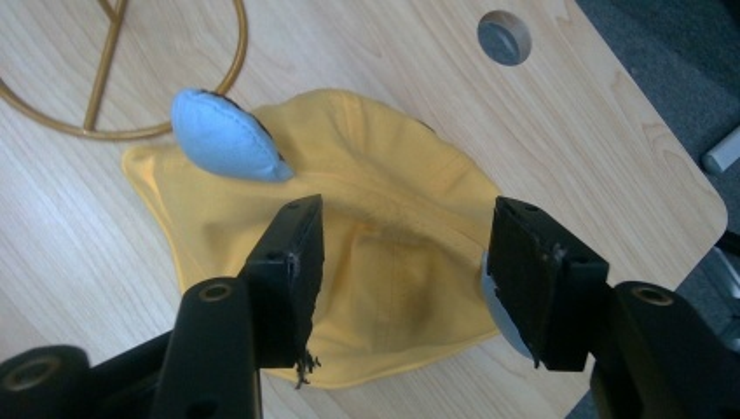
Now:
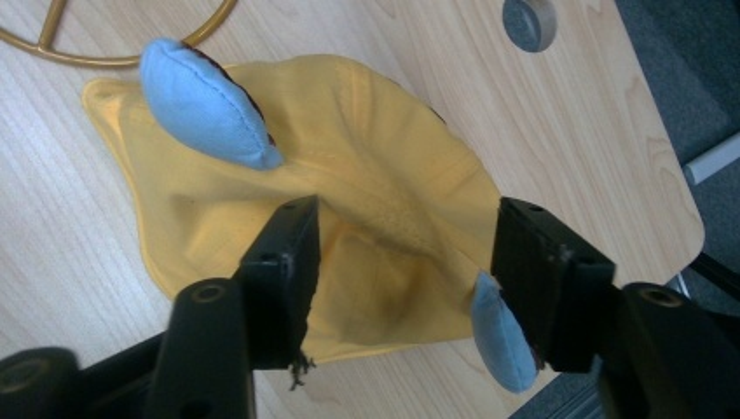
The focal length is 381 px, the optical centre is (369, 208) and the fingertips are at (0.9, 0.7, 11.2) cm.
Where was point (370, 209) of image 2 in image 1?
[372, 203]
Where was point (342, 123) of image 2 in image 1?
[340, 138]
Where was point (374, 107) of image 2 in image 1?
[367, 123]
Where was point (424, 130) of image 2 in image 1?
[416, 138]
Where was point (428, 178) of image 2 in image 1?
[425, 177]
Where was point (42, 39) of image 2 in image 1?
[86, 123]
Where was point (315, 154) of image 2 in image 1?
[319, 166]
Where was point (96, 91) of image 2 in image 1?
[133, 156]
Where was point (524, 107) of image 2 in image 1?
[515, 115]
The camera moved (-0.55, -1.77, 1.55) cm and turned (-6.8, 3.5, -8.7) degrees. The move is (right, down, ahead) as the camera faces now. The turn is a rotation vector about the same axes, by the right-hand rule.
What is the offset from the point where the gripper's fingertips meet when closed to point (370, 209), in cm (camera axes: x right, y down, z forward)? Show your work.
Same point in image 1: (372, 203)
Lens distortion: small
Corrected for the turn = (372, 203) rotated by (6.8, -3.5, 8.7) degrees = (353, 156)
Parallax in y = 156 − 209 = -53 px
Pixels from centre = 156 − 208 = -52 px
Depth = (focal length × move down − pixels from centre × move ahead) / parallax = (381 × (-1.77) − (-52) × 1.55) / (-53) = (-674.37 − (-80.6)) / (-53) = -593.77 / (-53) = 11.2 cm
Right of the camera = (x − centre x) × depth / focal length = (370 − 369) × 11.2 / 381 = 0.0 cm
Down from the camera = (y − centre y) × depth / focal length = (209 − 208) × 11.2 / 381 = 0.0 cm
Offset = (right, down, depth) − fingertips = (0.0, 0.0, 11.2) − (0.9, 0.7, 11.2) = (-0.9, -0.7, 0.0) cm
If I closed now, would that point be between the fingertips? yes
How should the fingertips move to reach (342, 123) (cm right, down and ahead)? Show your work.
Same point in image 1: (340, 138)
Lens distortion: small
Corrected for the turn = (340, 138) rotated by (6.8, -3.5, 8.7) degrees = (330, 84)
Parallax in y = 84 − 123 = -39 px
Pixels from centre = 84 − 208 = -124 px
Depth = (focal length × move down − pixels from centre × move ahead) / parallax = (381 × (-1.77) − (-124) × 1.55) / (-39) = (-674.37 − (-192.2)) / (-39) = -482.17 / (-39) = 12.4 cm
Right of the camera = (x − centre x) × depth / focal length = (342 − 369) × 12.4 / 381 = -0.9 cm
Down from the camera = (y − centre y) × depth / focal length = (123 − 208) × 12.4 / 381 = -2.8 cm
Offset = (right, down, depth) − fingertips = (-0.9, -2.8, 12.4) − (0.9, 0.7, 11.2) = (-1.8, -3.5, 1.2) cm
If I closed now, would that point be between the fingertips? no
